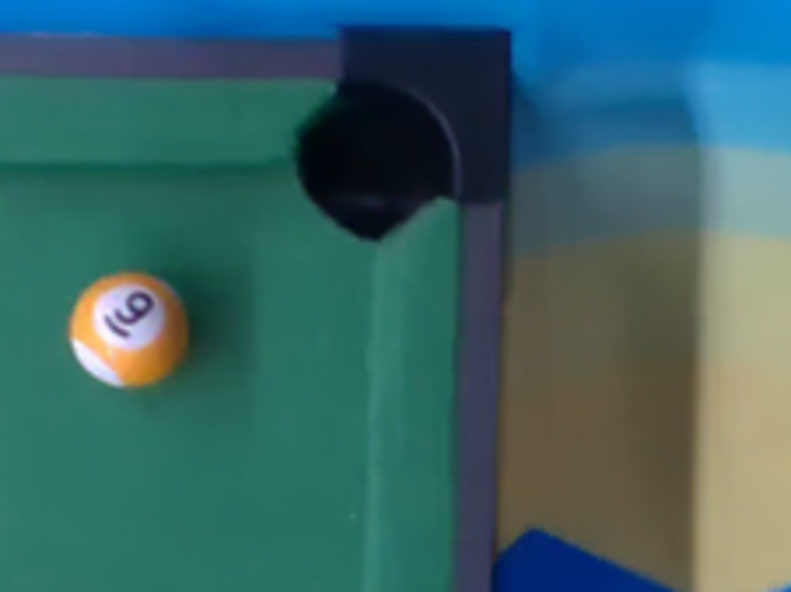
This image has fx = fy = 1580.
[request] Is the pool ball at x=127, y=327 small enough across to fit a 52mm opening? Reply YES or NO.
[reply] YES.
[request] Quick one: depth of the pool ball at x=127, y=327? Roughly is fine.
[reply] 34cm.
